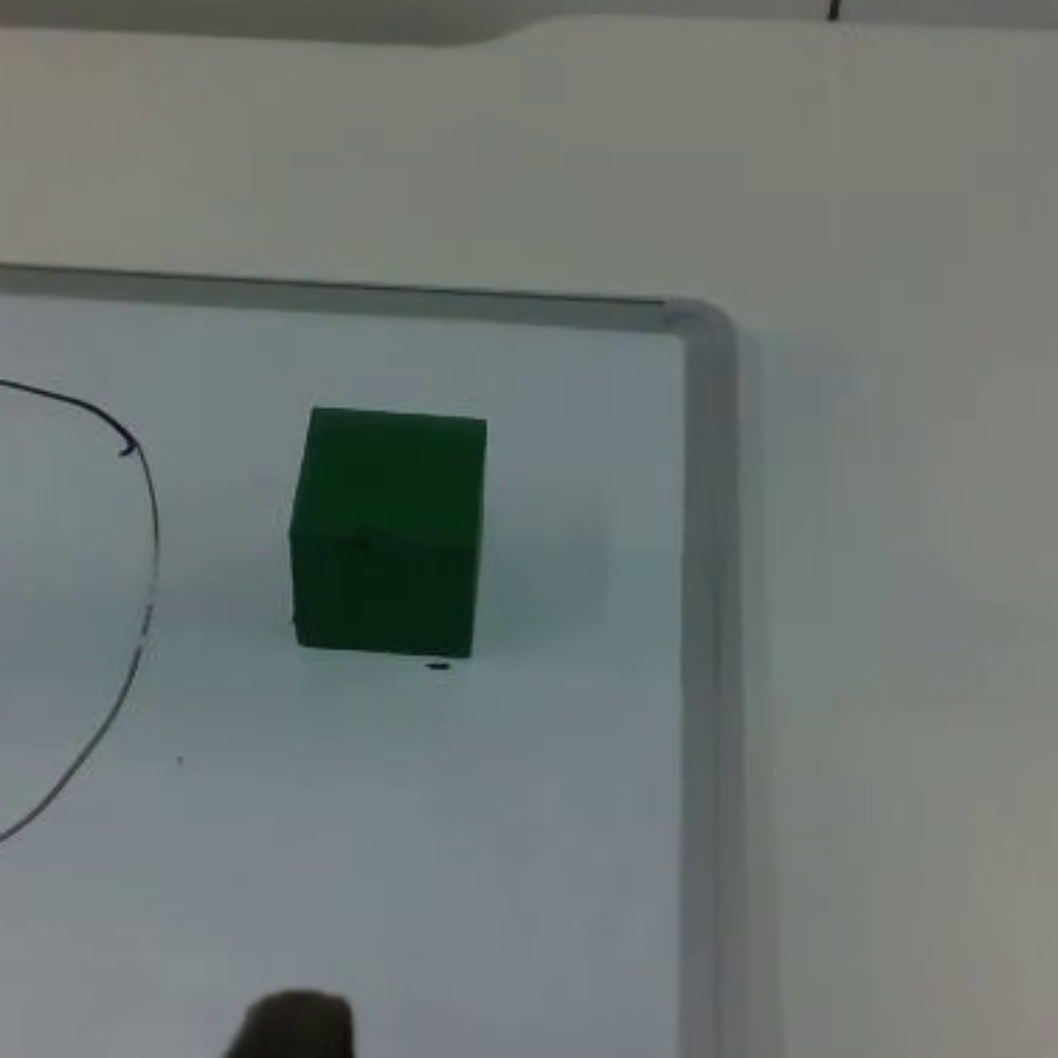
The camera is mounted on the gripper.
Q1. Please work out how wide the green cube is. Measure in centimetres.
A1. About 5.0 cm

